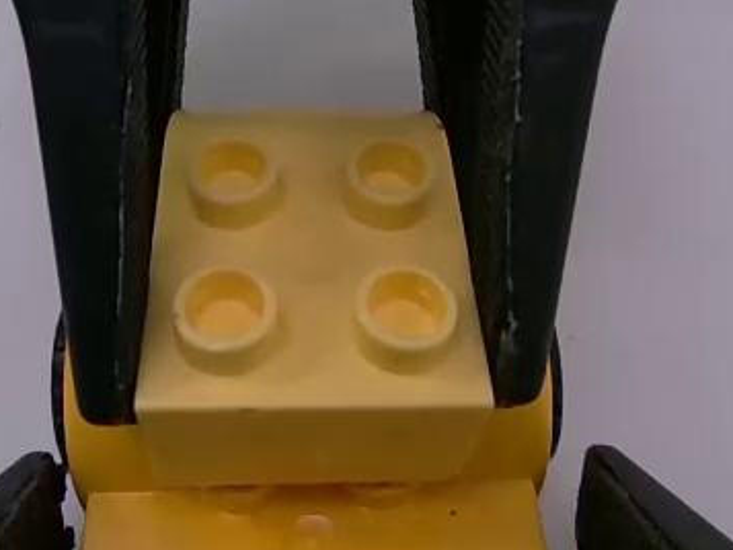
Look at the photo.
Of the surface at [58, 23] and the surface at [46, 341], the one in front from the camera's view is the surface at [58, 23].
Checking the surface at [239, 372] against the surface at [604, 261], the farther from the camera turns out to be the surface at [604, 261].
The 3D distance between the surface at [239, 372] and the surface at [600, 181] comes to 9.5 cm.
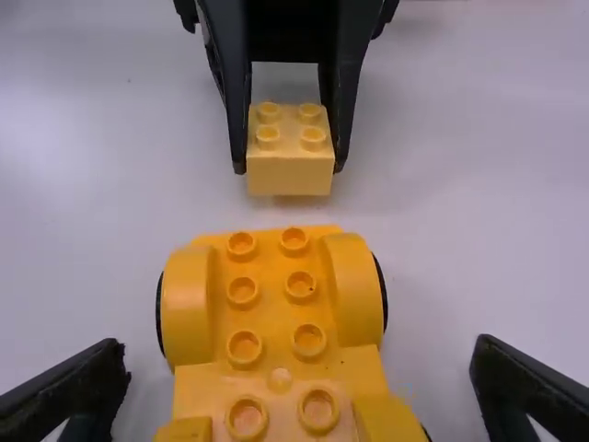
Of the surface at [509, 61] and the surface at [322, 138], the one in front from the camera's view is the surface at [322, 138].
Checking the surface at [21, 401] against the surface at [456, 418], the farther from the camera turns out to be the surface at [456, 418].
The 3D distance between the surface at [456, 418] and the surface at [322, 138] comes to 9.8 cm.
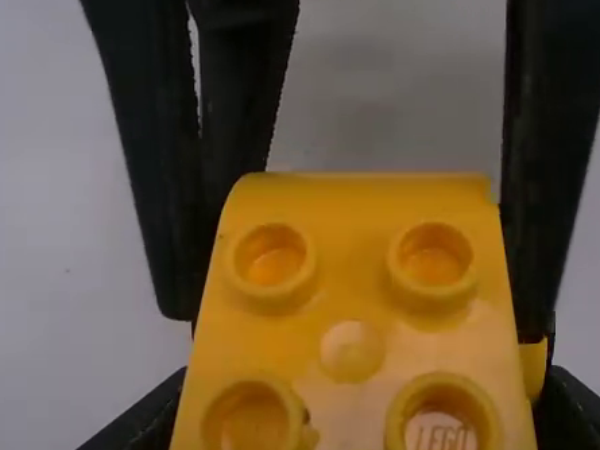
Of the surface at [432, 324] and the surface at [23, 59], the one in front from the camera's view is the surface at [432, 324].
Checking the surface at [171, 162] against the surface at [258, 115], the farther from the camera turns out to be the surface at [258, 115].
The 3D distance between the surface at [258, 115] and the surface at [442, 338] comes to 5.2 cm.
